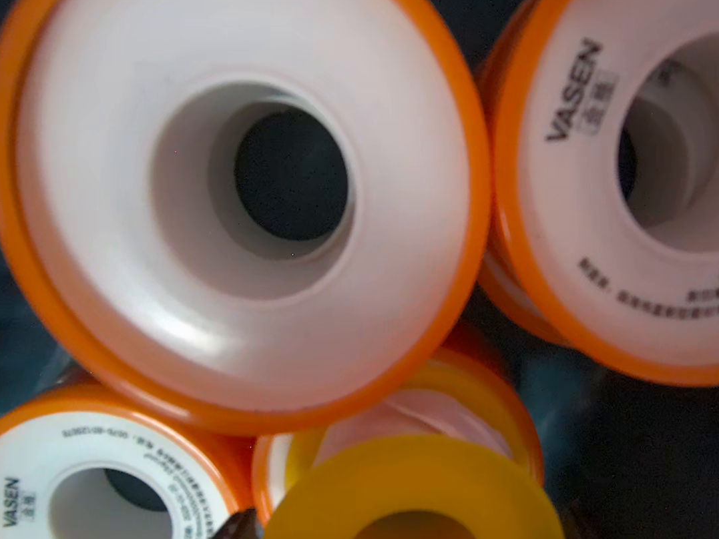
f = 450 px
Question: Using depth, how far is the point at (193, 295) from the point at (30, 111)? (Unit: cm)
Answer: 3.1 cm.

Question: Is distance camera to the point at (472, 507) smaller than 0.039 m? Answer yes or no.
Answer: No.

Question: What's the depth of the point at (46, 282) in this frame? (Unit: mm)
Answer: 71 mm.

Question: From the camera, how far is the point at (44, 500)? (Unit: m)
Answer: 0.116 m.

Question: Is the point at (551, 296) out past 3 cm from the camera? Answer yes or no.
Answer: Yes.

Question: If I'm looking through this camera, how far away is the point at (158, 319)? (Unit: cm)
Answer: 7.4 cm.

